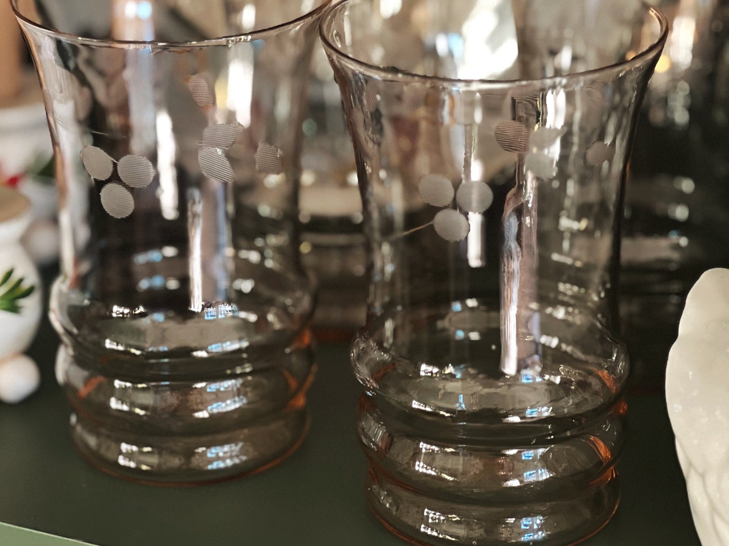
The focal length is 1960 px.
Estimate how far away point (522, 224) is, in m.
0.42
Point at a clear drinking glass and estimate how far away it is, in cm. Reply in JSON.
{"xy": [493, 248], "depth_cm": 42.8}
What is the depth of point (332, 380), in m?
0.49
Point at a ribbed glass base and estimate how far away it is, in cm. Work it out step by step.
Position in the image: (491, 488)
Opposite edges: (367, 484), (618, 490)
Apparent span = √((618 − 367)² + (490 − 484)²) = 251 px
Actual span ≈ 5.4 cm
Distance = focal length × actual span ÷ apparent span = 1960 × 5.4 ÷ 251 = 42.2 cm
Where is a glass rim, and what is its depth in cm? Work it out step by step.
Position in the image: (494, 83)
Opposite edges: (321, 36), (663, 39)
Apparent span = √((663 − 321)² + (39 − 36)²) = 342 px
Actual span ≈ 7.1 cm
Distance = focal length × actual span ÷ apparent span = 1960 × 7.1 ÷ 342 = 40.7 cm
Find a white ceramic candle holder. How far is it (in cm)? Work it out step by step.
Position in the image: (24, 165)
Opposite edges: (8, 108), (48, 263)
Apparent span = √((48 − 8)² + (263 − 108)²) = 160 px
Actual span ≈ 4.3 cm
Distance = focal length × actual span ÷ apparent span = 1960 × 4.3 ÷ 160 = 52.7 cm
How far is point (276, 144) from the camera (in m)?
0.46
